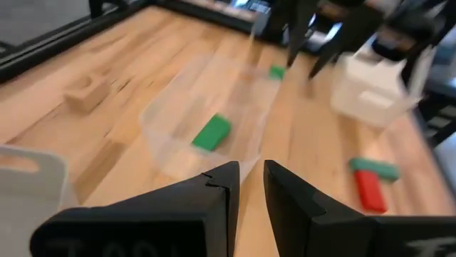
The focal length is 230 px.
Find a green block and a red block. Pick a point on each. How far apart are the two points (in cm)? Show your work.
Green block: pixel (214, 132), depth ≈ 33.9 cm
Red block: pixel (368, 182), depth ≈ 34.4 cm
Gap in the image plane ≈ 24.2 cm
Depth gap = 34.4 - 33.9 = 0.5 cm
Total distance = √(gap in the image plane² + depth gap²) = √(24.2² + 0.5²) = 24.2 cm
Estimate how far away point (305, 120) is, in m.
0.44
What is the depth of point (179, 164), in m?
0.30
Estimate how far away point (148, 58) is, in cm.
47.5
